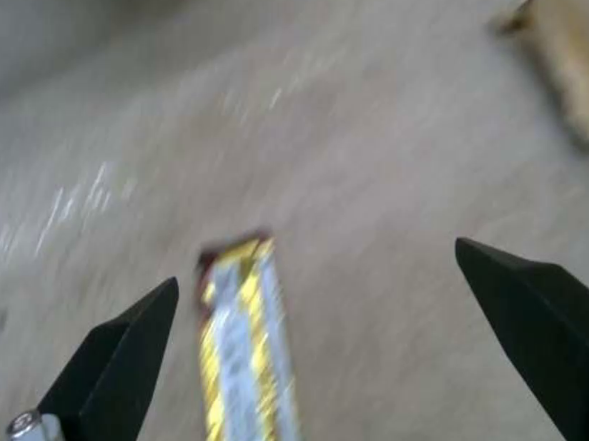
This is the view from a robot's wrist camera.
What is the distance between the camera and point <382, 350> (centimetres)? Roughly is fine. Roughly 28cm.
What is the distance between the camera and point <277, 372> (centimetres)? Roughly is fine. Maybe 26cm.
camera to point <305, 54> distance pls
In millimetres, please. Looks like 399mm.
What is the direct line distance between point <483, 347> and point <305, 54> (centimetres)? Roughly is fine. Approximately 28cm.
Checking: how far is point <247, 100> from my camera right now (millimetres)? Roughly 372mm.
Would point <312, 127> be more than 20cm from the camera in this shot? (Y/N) Y
